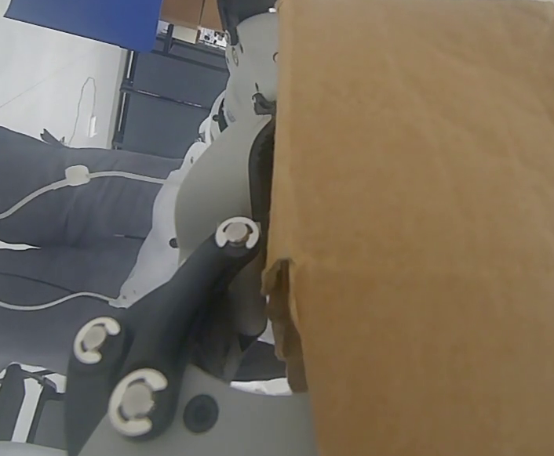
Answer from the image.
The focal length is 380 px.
Compute the norm of the vector from the spot at (x=506, y=268) to the carton at (x=490, y=180).
[A] 32 millimeters
[B] 53 millimeters
[C] 89 millimeters
[D] 19 millimeters
D
Quick one: the spot at (x=528, y=334) or the spot at (x=107, y=5), which is farther out from the camera?
[A] the spot at (x=528, y=334)
[B] the spot at (x=107, y=5)
B
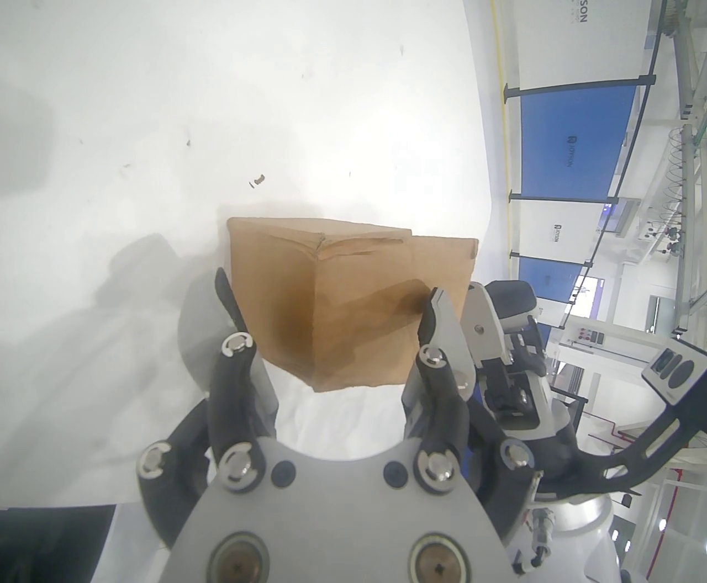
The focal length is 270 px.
Compute the norm of the vector from the spot at (x=510, y=200) to the carton at (x=342, y=298).
[A] 19678 millimeters
[B] 4255 millimeters
[C] 11811 millimeters
[D] 7089 millimeters
B
Quick one: the spot at (x=510, y=200) or the carton at (x=342, y=298), which is farther out from the camera?
[A] the carton at (x=342, y=298)
[B] the spot at (x=510, y=200)
B
